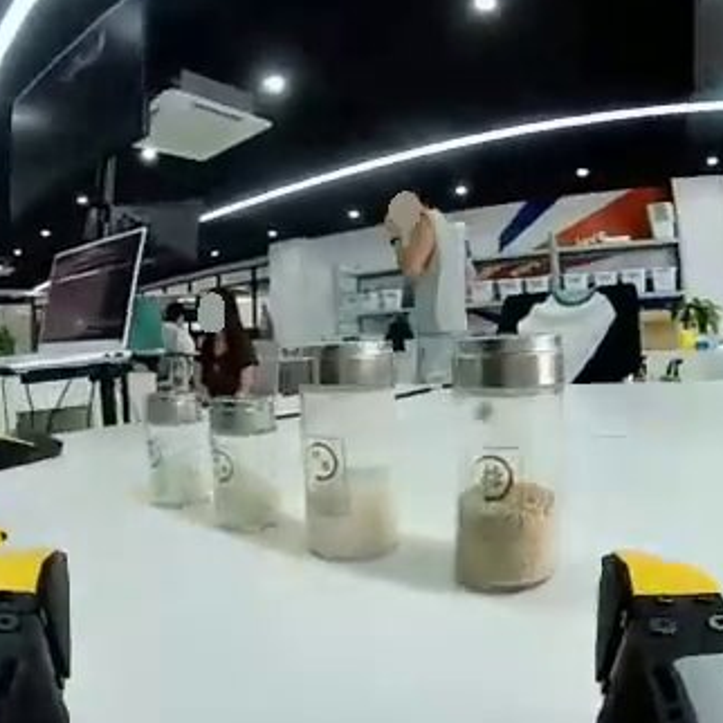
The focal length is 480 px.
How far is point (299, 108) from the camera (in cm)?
369.7
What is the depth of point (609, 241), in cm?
429.6
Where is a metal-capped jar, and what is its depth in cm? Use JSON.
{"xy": [241, 421], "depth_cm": 29.6}
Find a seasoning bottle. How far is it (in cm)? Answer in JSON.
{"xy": [506, 376], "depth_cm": 19.3}
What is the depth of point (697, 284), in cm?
369.3
